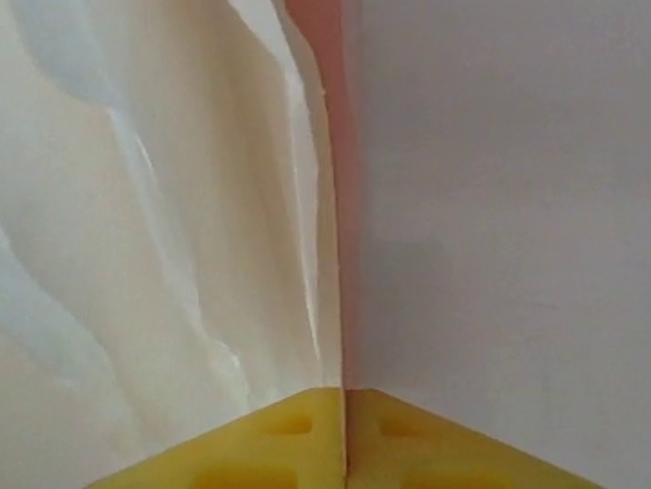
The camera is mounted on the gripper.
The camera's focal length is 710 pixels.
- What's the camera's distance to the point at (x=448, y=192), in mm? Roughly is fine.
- The point at (x=448, y=192) sits about 190 millimetres away.
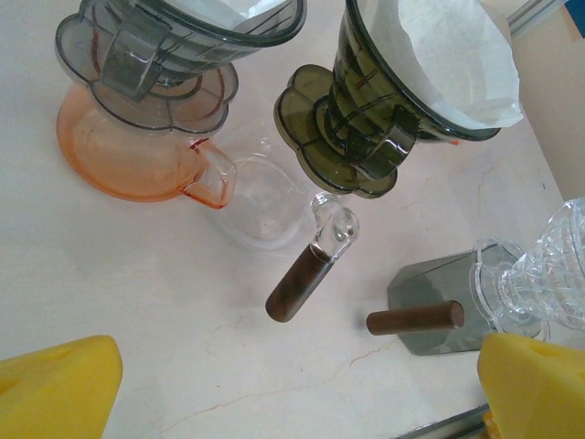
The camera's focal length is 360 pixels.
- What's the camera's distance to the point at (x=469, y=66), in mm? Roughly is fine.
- The point at (x=469, y=66) sits about 167 millimetres away.
